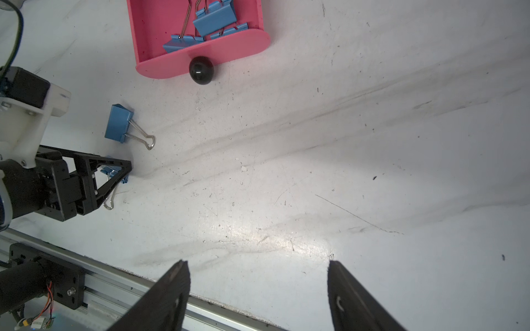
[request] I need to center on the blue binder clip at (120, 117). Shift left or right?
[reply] My answer: left.
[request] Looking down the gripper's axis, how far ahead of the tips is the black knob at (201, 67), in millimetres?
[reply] That'd be 186 millimetres.
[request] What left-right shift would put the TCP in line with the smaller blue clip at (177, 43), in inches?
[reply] 4.3 inches to the left or so.
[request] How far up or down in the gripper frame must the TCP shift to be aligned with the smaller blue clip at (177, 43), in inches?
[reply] Move the gripper 4.5 inches up.
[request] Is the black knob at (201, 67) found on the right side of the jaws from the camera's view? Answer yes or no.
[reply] No
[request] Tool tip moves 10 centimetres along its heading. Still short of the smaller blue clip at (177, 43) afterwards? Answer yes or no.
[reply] Yes
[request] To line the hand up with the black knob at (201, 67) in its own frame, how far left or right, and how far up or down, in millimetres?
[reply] The gripper should go 71 millimetres to the left and 87 millimetres up.
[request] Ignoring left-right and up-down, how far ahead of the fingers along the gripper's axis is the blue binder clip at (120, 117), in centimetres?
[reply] About 21.6 centimetres.
